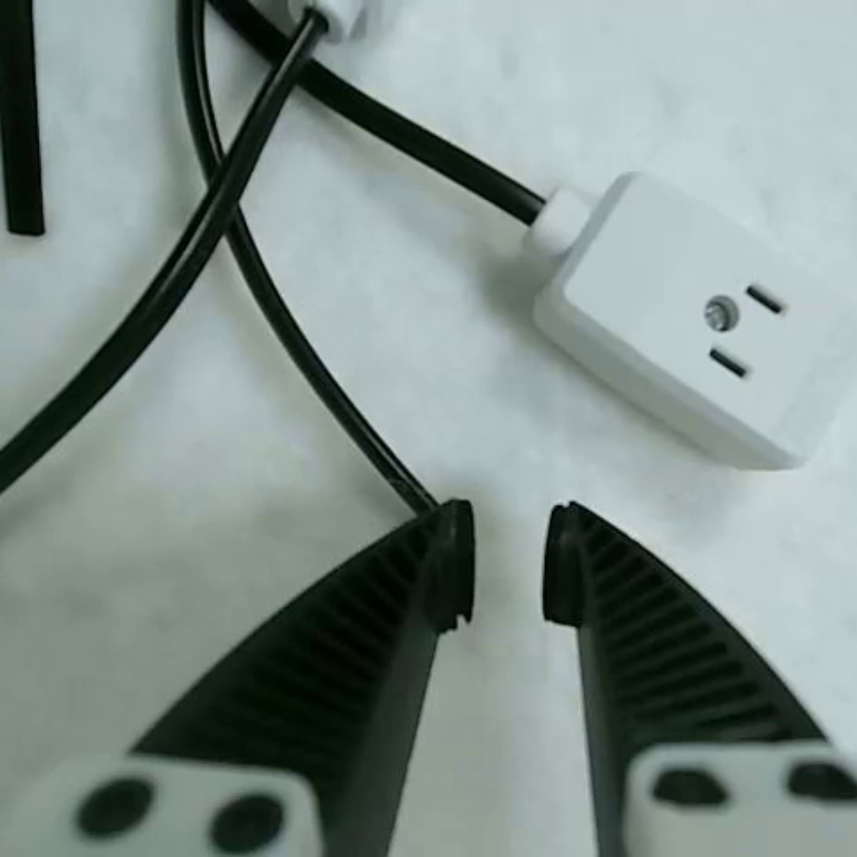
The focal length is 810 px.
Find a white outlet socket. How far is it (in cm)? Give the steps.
Location: (697, 341)
Endpoints: (574, 241), (834, 411)
Size in pixels = √((834 − 574)² + (411 − 241)²) = 311 px
Physical size ≈ 5.6 cm
Depth = focal length × physical size / size in pixels = 810 × 5.6 / 311 = 14.6 cm
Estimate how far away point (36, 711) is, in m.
0.148
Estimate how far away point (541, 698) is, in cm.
16.5
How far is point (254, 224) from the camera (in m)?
0.158
